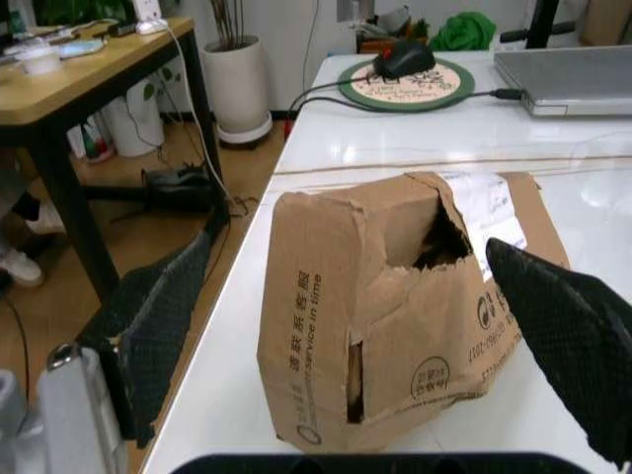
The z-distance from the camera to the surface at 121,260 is 158.1 centimetres.
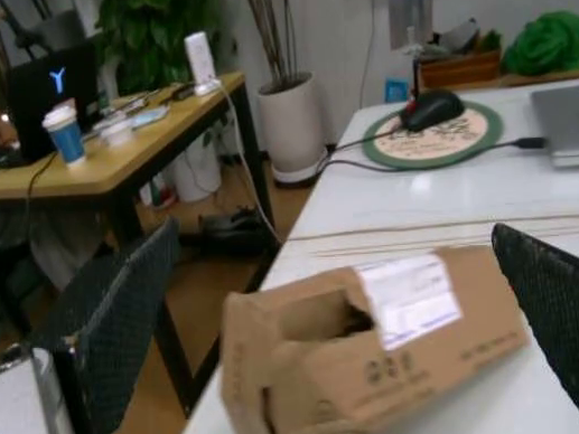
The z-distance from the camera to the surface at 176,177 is 266.6 centimetres.
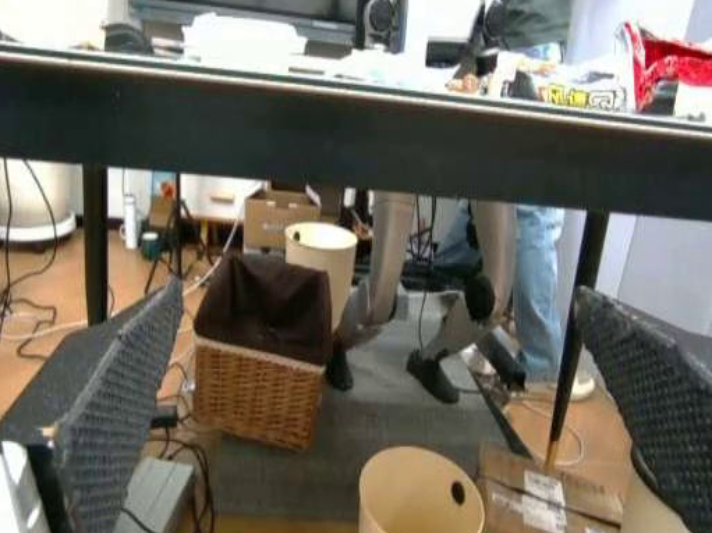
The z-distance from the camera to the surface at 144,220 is 252.9 centimetres.
